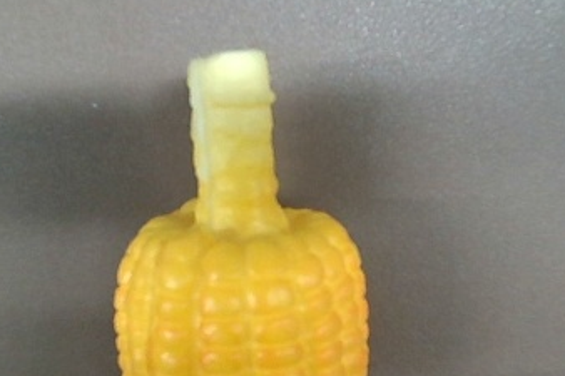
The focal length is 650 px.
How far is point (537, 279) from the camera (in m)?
0.150
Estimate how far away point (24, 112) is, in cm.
14.1
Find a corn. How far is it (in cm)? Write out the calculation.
Position in the image: (239, 288)
Opposite edges: (117, 336), (366, 336)
Size in the image = 366 - 117 = 249 px
Actual size ≈ 4.7 cm
Depth = focal length · actual size / size in the image = 650 · 4.7 / 249 = 12.3 cm
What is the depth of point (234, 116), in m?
0.115
